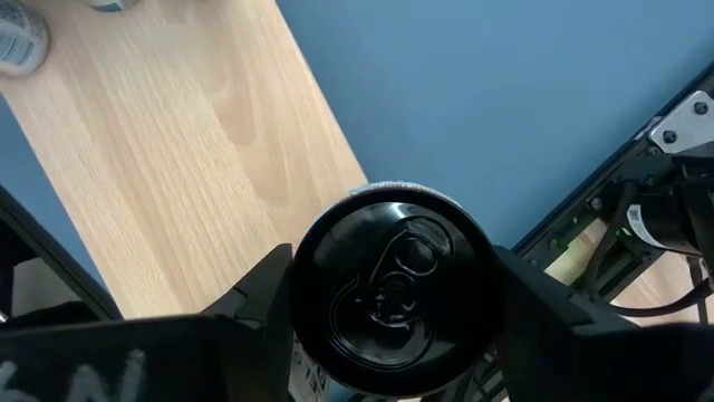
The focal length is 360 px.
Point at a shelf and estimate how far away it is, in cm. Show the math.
Position in the image: (212, 123)
Edges: (53, 188), (299, 52)
Apparent size = sqrt((299 - 53)^2 + (188 - 52)^2) = 281 px
Real size ≈ 18.7 cm
Distance = focal length * real size / apparent size = 360 * 18.7 / 281 = 24.0 cm
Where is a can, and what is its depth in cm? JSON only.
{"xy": [393, 284], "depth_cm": 8.6}
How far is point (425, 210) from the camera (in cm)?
8.8
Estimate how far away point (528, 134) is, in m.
0.271
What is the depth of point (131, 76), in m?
0.233
